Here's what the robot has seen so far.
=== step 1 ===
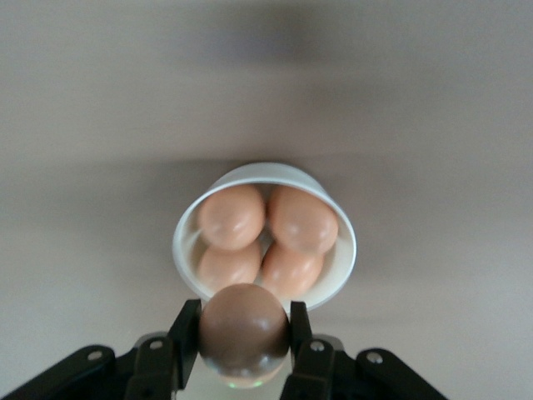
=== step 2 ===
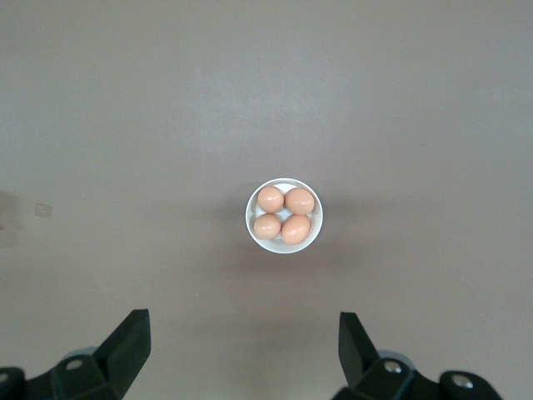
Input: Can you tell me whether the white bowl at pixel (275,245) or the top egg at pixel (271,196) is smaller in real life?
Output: The top egg.
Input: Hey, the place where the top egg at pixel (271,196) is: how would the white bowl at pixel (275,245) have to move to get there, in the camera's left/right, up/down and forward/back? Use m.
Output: 0.007 metres left, 0.078 metres up, 0.023 metres back.
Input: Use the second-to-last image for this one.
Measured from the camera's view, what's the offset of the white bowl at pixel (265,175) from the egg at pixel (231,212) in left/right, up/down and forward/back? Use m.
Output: 0.020 metres right, 0.023 metres up, 0.005 metres forward.
